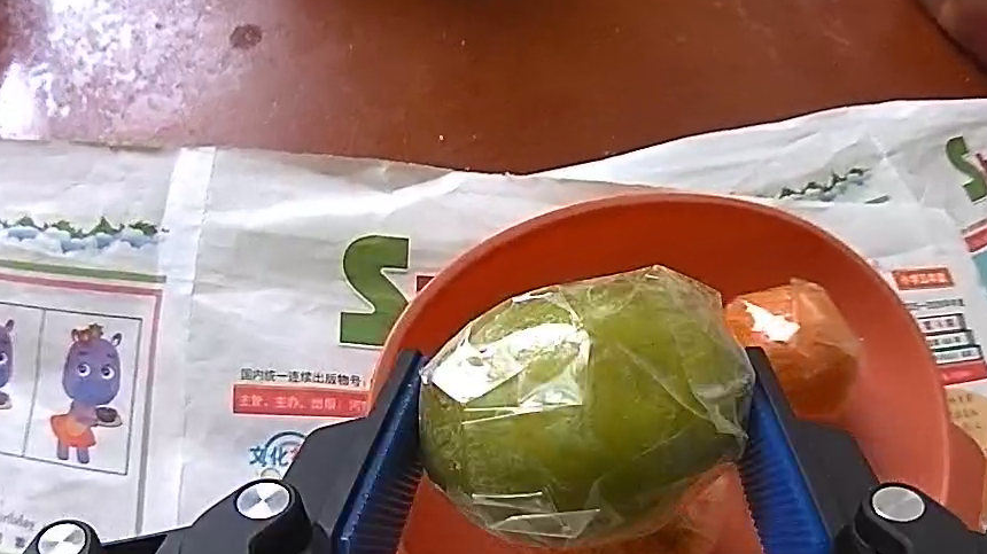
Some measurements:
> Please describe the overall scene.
A gripper with two jaws holds a green, fruit-like item in clear wrapping above a rounded container. An orange wrapped item is also visible in the container. Printed sheets with Chinese text and cartoon artwork cover part of a reddish-brown surface.
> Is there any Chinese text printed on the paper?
Yes, there is.
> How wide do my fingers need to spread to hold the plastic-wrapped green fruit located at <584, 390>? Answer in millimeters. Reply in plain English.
Roughly 50 millimeters.
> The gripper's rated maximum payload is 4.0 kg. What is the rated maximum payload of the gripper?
4.0 kg.
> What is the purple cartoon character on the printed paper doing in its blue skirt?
The cartoon character's garment is orange rather than blue, and it is standing while holding a small dark object.
